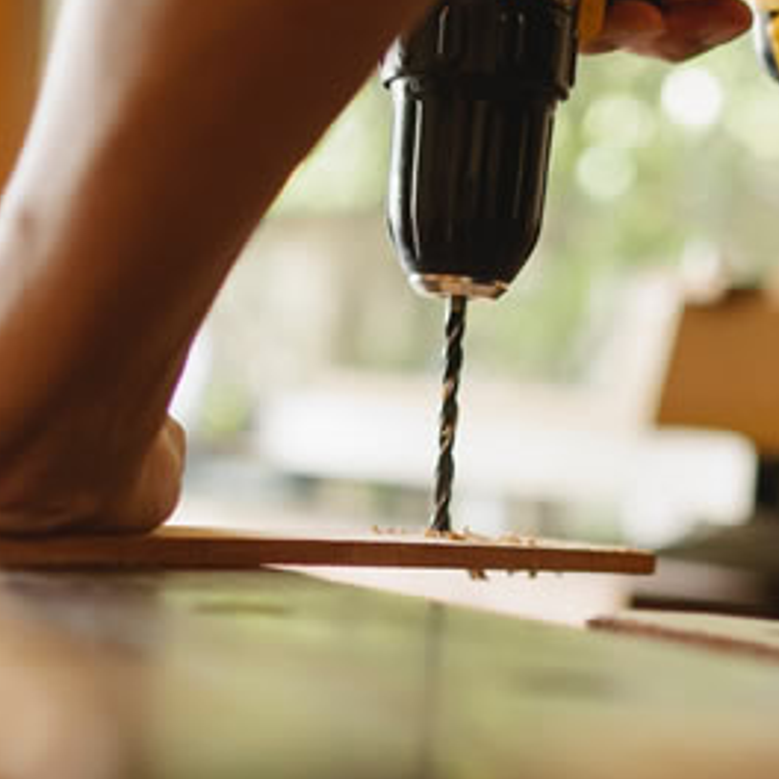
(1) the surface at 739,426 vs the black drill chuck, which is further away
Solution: Probably the surface at 739,426.
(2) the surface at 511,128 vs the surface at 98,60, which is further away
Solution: Probably the surface at 511,128.
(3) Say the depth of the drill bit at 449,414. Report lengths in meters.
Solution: 0.788m from the camera.
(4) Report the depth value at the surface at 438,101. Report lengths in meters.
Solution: Looks like 0.756m.
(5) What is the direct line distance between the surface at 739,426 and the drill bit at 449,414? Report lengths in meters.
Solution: Straight line: 0.630m.
